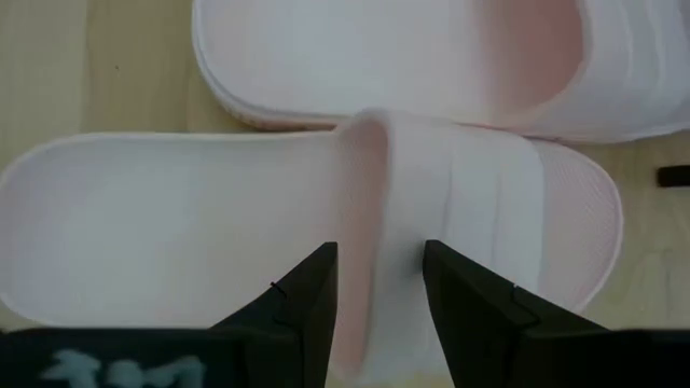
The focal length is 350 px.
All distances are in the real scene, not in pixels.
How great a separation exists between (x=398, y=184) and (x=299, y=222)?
51 mm

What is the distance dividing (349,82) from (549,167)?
0.316ft

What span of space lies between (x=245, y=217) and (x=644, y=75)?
0.534 ft

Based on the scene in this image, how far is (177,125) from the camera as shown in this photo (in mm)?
165

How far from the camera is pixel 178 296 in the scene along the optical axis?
139mm

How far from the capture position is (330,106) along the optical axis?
0.463 feet

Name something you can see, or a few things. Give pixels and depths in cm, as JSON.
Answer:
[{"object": "pink strap", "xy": [432, 205], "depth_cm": 11.2}]

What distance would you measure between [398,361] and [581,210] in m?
0.108

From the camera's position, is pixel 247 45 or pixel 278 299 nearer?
pixel 278 299

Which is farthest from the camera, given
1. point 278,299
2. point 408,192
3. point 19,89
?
point 19,89

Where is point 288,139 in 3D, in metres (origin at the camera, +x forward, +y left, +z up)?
(0.143, 0.024, 0.023)

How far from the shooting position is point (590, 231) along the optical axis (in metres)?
0.155

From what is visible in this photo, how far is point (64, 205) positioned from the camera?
0.133 meters

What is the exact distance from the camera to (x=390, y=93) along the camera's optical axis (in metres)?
0.149

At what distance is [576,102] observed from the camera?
12.9 cm

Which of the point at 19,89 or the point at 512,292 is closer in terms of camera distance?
the point at 512,292

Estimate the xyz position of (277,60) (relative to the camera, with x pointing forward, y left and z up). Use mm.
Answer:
(137, 27, 53)

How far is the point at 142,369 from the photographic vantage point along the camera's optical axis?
35mm
